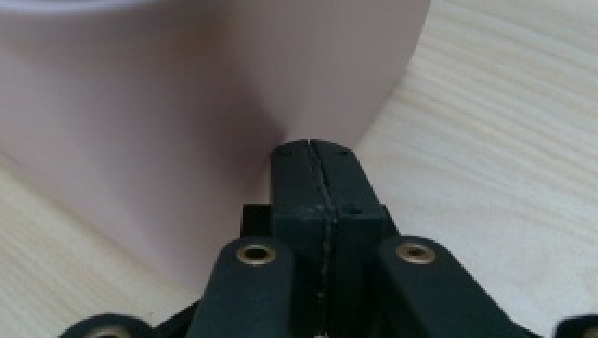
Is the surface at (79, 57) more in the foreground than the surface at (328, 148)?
Yes.

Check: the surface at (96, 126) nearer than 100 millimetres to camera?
Yes.

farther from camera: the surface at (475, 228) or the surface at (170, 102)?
The surface at (475, 228) is deeper.

